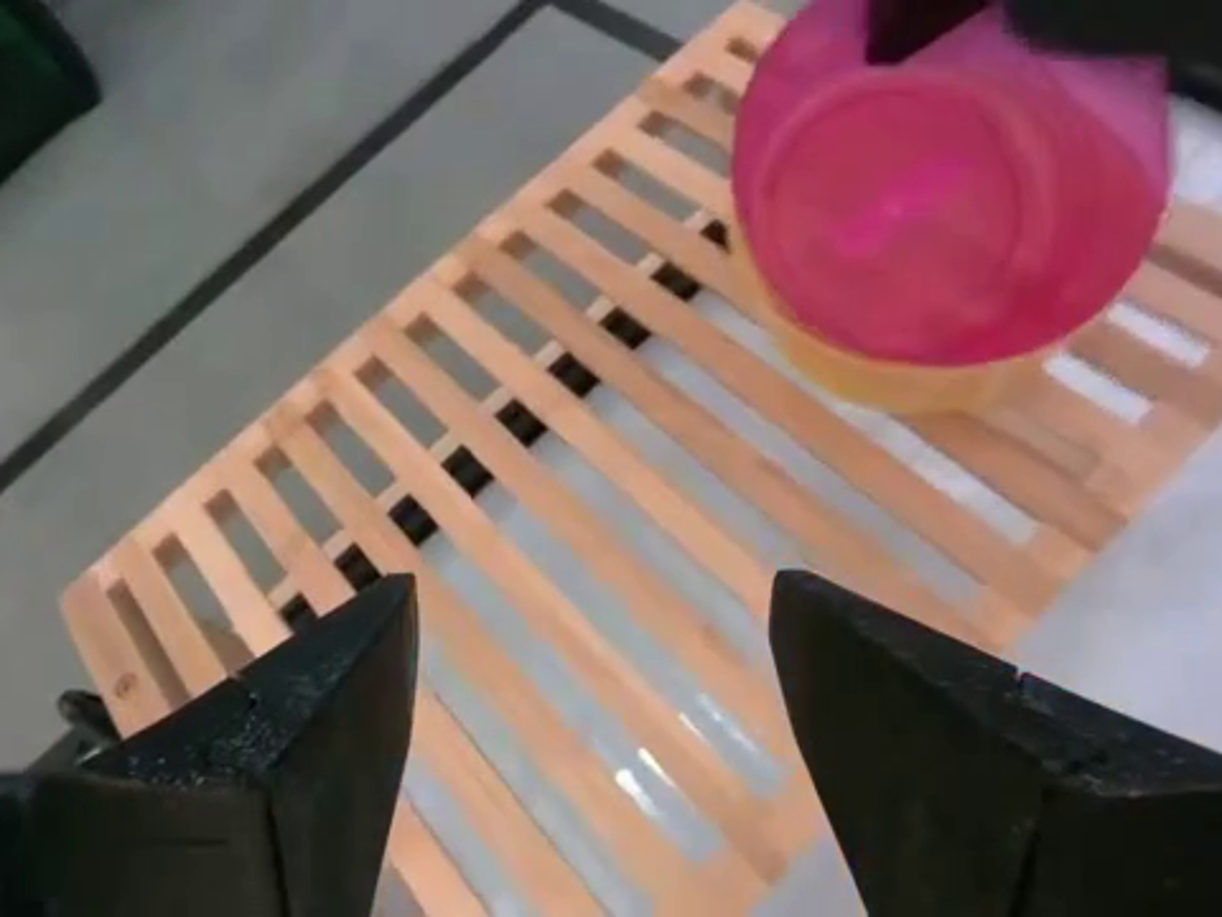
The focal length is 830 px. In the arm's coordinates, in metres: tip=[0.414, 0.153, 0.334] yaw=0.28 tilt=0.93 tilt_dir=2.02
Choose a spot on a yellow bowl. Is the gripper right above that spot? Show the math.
Yellow bowl: at (894, 383)
Spot straight below the gripper: (673, 815)
Gap right in the image ≈ 0.081 m
Gap up in the image ≈ 0.113 m
Image right, in the arm's axes = (cos(yaw), sin(yaw)) = (cos(0.28), sin(0.28)) = (0.961, 0.276)
Image up, in the arm's axes = (-sin(yaw), cos(yaw)) = (-0.276, 0.961)
Move = gap right * image right + gap up * image up = 0.081 * (0.961, 0.276) + 0.113 * (-0.276, 0.961) = (0.047, 0.131) m
Goal = tip + move = (0.414, 0.153) + (0.047, 0.131) = (0.461, 0.284) m
Distance to move = sqrt(0.047^2 + 0.131^2) = 0.139 m
Lined up (within 0.02 m)? 0.139 >= 0.02, so no
